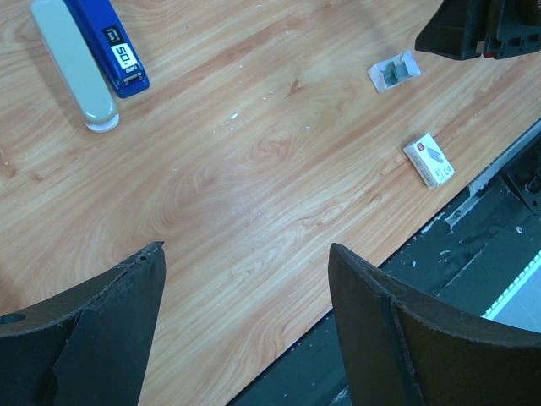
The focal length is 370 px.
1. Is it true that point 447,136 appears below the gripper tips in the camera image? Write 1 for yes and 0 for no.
0
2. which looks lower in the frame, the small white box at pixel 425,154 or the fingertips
the fingertips
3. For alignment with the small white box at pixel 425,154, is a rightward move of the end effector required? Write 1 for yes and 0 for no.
1
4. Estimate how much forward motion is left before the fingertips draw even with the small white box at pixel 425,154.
21.1 cm
